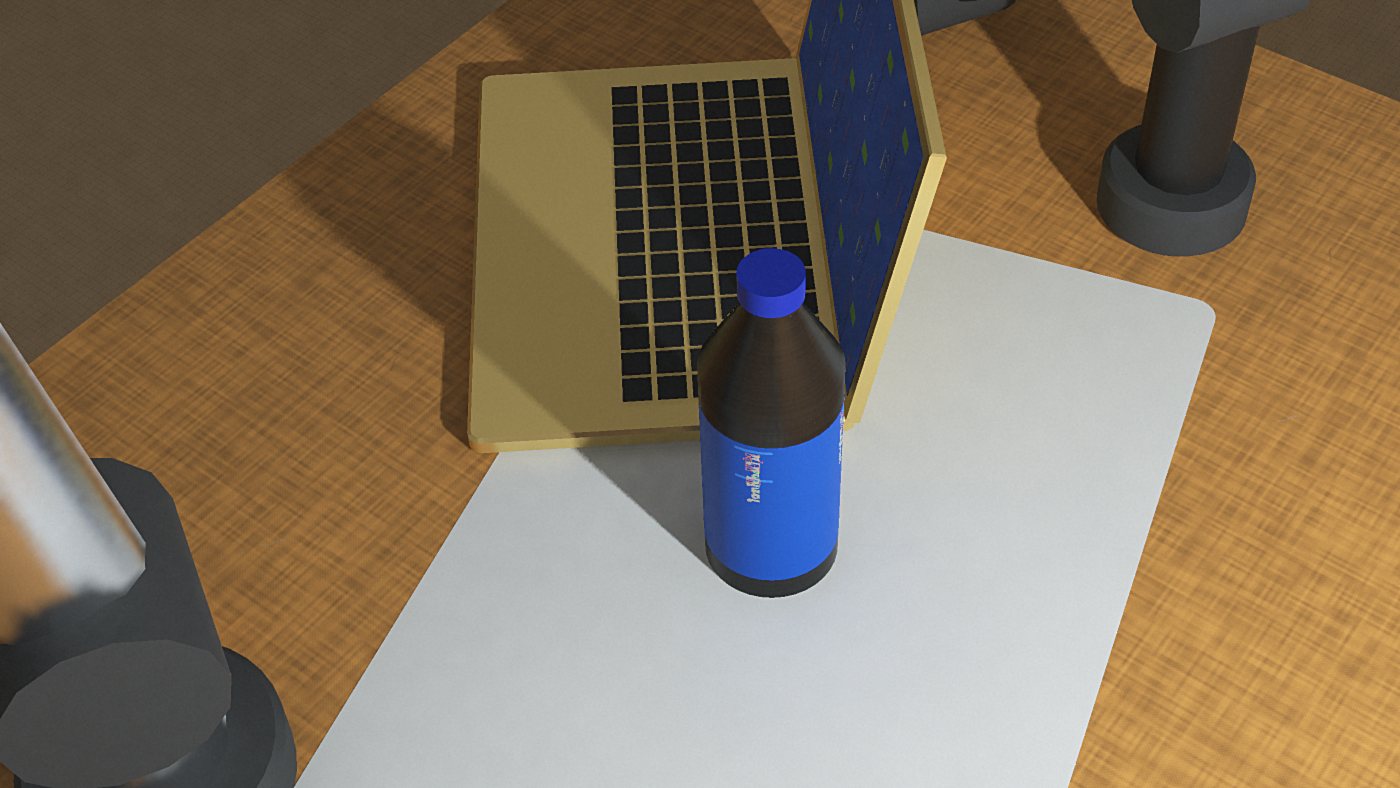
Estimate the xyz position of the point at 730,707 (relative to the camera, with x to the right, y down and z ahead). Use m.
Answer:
(0.015, 0.150, 0.909)

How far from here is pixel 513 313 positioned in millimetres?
1070

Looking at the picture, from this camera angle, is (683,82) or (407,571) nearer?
(407,571)

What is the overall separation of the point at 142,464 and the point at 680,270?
0.315m

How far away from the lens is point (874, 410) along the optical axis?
103.0 centimetres

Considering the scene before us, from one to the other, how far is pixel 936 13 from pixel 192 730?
25.45 inches

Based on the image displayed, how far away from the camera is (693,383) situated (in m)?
1.029

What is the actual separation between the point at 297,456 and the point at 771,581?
0.270 metres

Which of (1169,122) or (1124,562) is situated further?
(1169,122)

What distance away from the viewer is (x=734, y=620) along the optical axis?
37.09 inches

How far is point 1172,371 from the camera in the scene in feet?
3.420

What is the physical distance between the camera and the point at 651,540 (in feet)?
3.203

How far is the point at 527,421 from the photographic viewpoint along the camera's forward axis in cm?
101.6

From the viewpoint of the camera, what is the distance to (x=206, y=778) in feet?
2.783

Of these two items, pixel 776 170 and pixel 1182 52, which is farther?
pixel 776 170

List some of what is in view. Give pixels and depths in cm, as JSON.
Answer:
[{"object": "bottle", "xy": [771, 434], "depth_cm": 85.5}]

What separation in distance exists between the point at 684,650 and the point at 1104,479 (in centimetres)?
24.2

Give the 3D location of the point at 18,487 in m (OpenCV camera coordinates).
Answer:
(-0.243, 0.033, 0.678)
